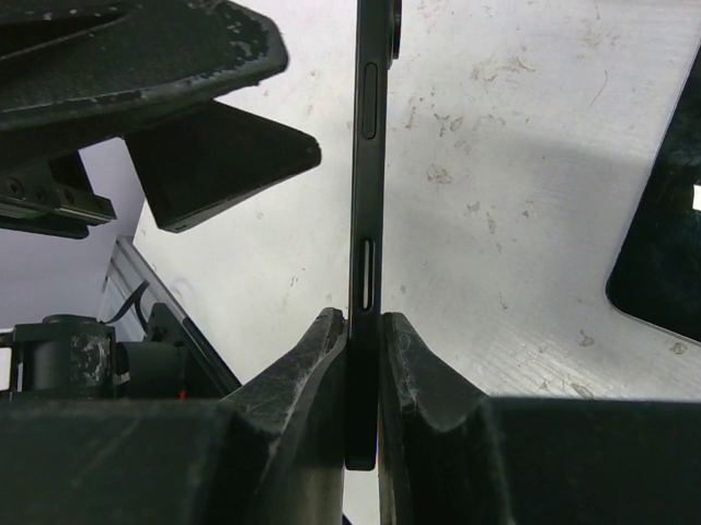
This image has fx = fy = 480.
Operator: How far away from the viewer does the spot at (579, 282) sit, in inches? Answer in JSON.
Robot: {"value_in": 8.7}
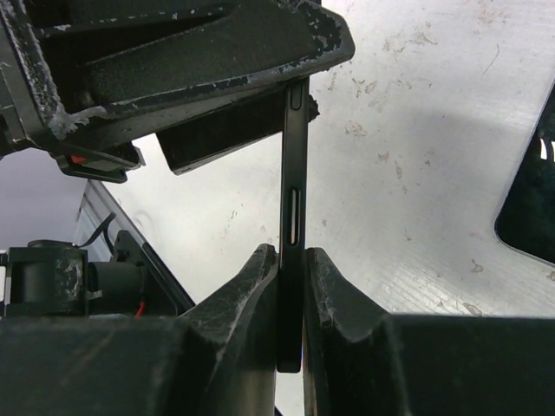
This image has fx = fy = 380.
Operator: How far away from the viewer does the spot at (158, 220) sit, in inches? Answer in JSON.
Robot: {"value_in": 19.3}
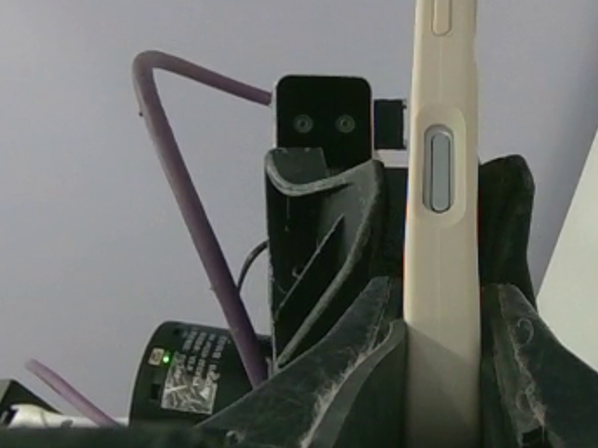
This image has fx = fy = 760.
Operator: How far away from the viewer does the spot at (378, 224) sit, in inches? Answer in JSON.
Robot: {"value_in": 7.1}
